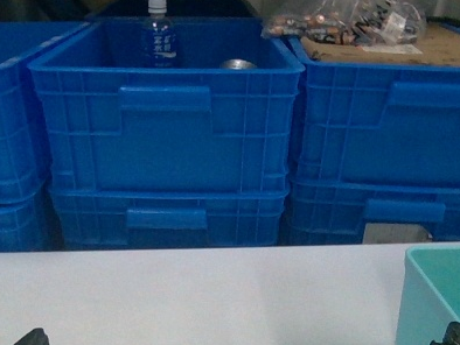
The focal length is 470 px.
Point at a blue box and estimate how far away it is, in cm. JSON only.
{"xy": [196, 128], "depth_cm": 56.8}
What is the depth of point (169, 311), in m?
0.493
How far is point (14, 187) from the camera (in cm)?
56.1
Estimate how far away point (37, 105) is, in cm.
58.4
